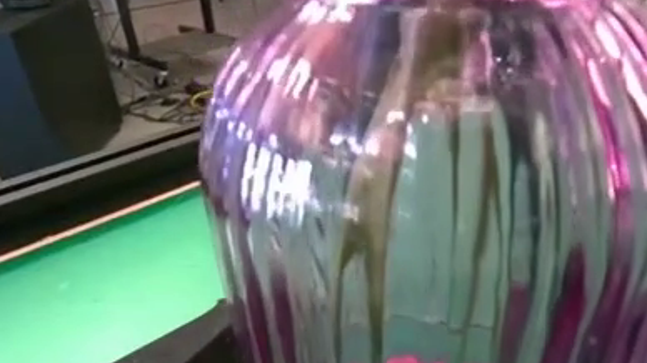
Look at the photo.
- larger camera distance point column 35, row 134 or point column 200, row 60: point column 200, row 60
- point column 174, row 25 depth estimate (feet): 12.0
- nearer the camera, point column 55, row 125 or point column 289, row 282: point column 289, row 282
